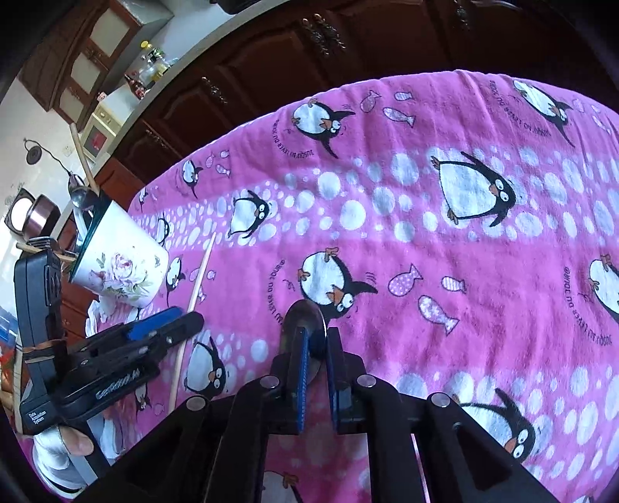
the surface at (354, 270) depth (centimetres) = 14.1
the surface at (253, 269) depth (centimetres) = 18.2
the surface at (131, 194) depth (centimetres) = 98.7
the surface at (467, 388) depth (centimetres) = 8.2
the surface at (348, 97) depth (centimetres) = 15.3
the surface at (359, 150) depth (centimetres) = 16.0
